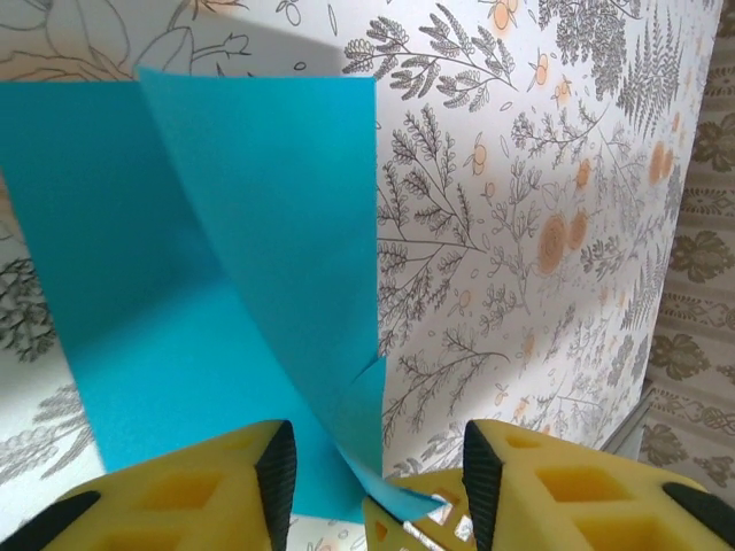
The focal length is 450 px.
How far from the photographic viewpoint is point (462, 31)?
7.07 inches

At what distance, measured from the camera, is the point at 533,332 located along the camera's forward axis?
29.3cm

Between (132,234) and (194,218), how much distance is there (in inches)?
0.60

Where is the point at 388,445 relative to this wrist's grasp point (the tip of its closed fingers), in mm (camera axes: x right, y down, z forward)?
(6, 43, 110)

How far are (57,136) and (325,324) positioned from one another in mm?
94

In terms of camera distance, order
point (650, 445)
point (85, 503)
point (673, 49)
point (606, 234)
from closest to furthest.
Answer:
1. point (85, 503)
2. point (606, 234)
3. point (673, 49)
4. point (650, 445)

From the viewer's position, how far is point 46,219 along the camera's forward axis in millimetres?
95

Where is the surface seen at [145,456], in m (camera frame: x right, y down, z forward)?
(-0.062, 0.050, 0.122)

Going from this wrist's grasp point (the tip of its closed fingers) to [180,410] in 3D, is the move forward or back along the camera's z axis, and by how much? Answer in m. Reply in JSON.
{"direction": "forward", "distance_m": 0.033}

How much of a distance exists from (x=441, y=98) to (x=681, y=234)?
551 millimetres

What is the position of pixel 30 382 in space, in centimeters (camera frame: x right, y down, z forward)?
(-7.7, 2.4, 10.0)

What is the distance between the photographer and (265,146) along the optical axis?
0.126 metres

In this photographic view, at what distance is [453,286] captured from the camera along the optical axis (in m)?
0.213

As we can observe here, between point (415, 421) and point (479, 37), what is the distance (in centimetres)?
17.5

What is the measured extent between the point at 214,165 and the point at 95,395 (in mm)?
65

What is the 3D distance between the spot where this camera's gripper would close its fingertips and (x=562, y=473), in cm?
3.7

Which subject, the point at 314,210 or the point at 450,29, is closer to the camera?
the point at 314,210

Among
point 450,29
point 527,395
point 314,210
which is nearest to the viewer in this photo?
point 314,210

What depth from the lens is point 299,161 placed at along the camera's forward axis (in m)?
0.136

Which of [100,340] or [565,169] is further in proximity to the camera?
[565,169]

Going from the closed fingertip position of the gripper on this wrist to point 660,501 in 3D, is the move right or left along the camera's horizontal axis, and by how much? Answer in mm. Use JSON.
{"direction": "right", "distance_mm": 37}

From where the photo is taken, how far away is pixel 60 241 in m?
0.098

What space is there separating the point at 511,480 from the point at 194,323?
9.1 cm

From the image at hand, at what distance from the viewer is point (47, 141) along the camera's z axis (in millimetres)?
93

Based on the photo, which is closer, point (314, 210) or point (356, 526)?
point (314, 210)

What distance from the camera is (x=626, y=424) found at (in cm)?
56.3

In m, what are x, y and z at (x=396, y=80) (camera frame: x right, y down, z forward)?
(0.009, -0.070, 0.160)
